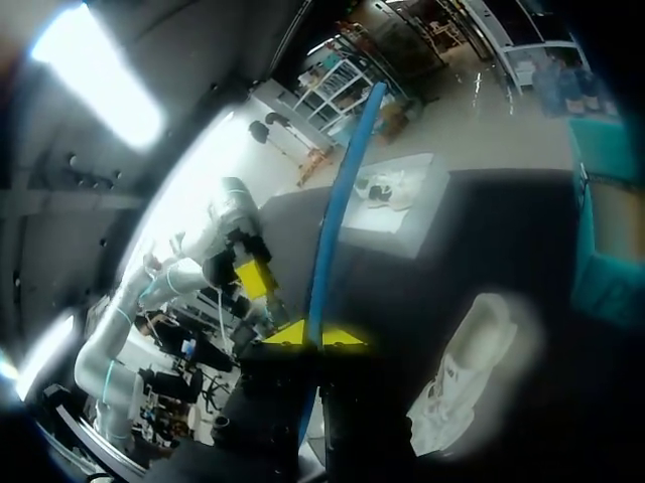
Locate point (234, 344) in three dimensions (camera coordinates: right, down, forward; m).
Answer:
(-0.795, 0.984, 1.802)

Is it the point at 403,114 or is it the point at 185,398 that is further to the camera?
the point at 403,114

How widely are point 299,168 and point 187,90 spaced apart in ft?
10.479

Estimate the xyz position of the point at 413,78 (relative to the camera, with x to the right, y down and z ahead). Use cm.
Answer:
(218.7, -369.3, 330.4)

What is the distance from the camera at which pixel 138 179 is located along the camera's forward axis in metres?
3.119

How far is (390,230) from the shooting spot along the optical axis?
17.68 inches

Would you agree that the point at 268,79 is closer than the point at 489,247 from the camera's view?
No

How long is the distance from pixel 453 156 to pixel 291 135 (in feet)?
12.330

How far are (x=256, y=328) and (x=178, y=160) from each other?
3830 mm

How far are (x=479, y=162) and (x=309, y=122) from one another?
417.5 cm

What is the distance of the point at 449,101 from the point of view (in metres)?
2.144

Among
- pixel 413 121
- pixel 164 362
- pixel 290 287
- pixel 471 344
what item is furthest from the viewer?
pixel 164 362

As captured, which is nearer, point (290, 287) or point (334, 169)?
point (290, 287)

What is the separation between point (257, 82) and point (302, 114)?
4.668 feet

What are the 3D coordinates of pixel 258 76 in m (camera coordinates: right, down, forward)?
(-1.355, -3.947, 3.745)

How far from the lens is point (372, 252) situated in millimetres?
616

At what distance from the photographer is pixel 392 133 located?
2.780m

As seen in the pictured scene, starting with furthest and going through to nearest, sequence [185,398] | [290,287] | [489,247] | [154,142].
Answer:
1. [154,142]
2. [185,398]
3. [290,287]
4. [489,247]

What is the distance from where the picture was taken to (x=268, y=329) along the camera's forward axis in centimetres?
196.4

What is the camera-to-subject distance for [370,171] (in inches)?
27.81

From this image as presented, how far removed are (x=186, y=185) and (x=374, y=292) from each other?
4479 mm

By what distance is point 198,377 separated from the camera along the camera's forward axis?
2.174m

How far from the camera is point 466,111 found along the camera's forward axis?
175.6cm
